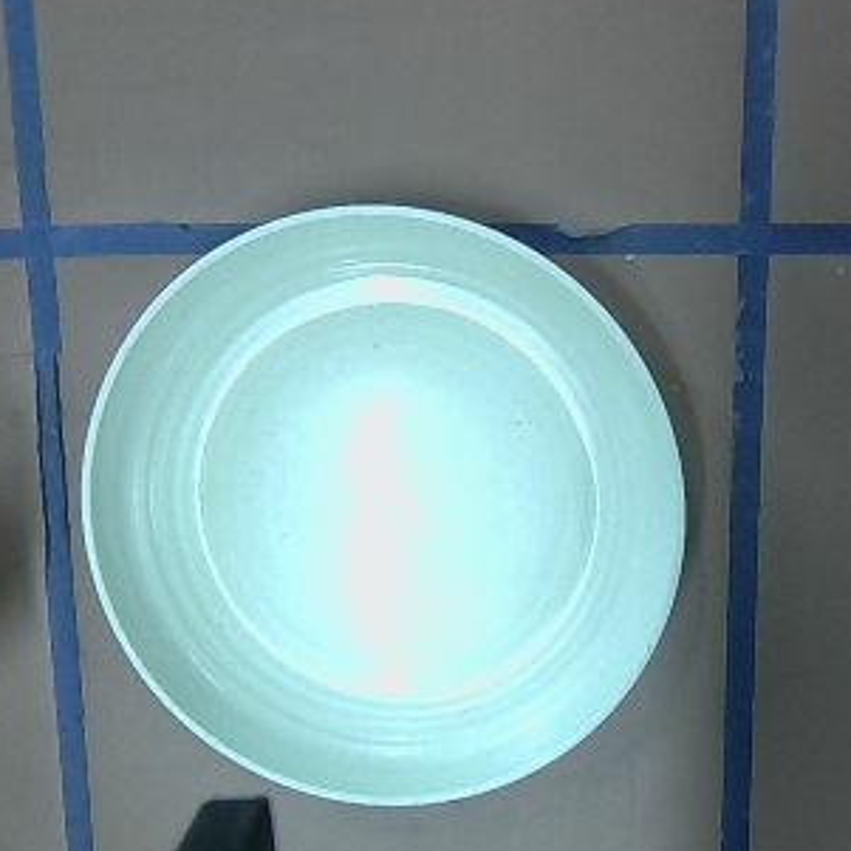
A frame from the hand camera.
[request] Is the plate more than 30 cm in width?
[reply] no
